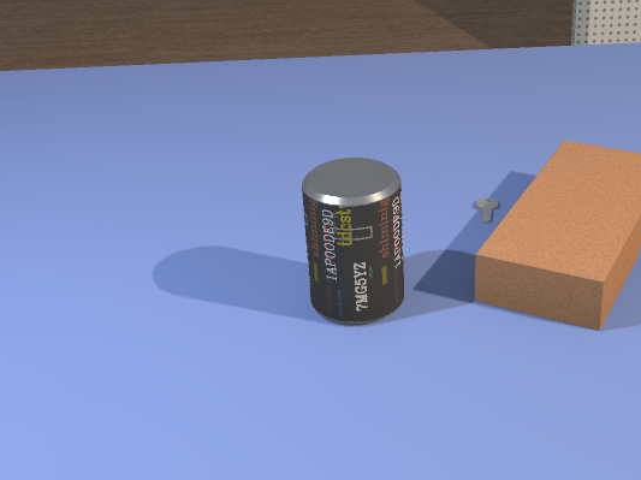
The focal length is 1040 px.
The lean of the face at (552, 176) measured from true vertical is 90°.
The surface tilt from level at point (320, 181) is 0°.
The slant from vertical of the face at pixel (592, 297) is 0°.
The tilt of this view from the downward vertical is 60°.
